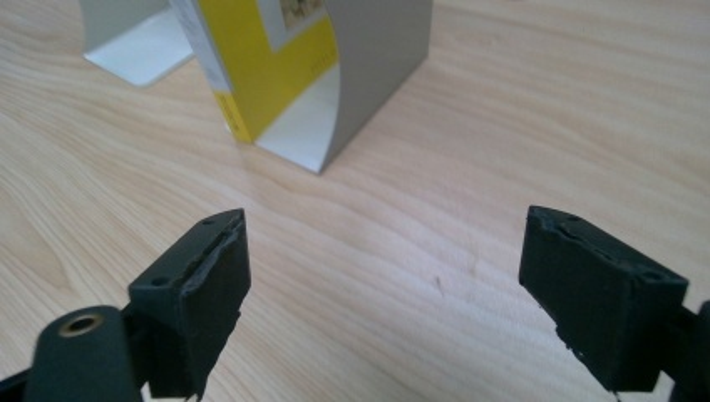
In this picture, how far from the camera is the book at (x=268, y=67)? Measure in inches. Format: JSON -> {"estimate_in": 8.7}
Can you tell me whether point (x=375, y=360) or point (x=563, y=111) is closer to the camera? Format: JSON -> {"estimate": "point (x=375, y=360)"}
How far away from the viewer does point (x=474, y=146) sit? Measure in inches. Format: JSON -> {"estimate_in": 8.5}
Ranking point (x=633, y=297) and point (x=424, y=25) by distance from the camera, which comes out farther? Format: JSON -> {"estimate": "point (x=424, y=25)"}
Work out which of point (x=248, y=382) and point (x=334, y=181) is closer to the camera. Format: JSON -> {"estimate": "point (x=248, y=382)"}
